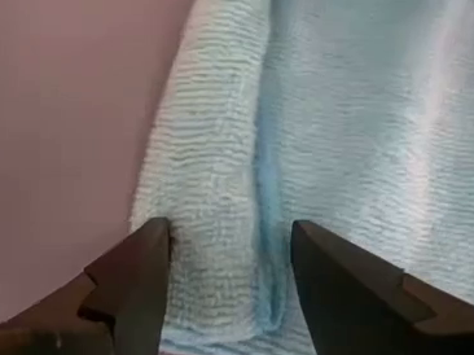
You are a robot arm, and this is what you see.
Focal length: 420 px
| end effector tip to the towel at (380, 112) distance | 3 inches. |
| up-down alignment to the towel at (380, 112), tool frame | Up by 1 inch. |
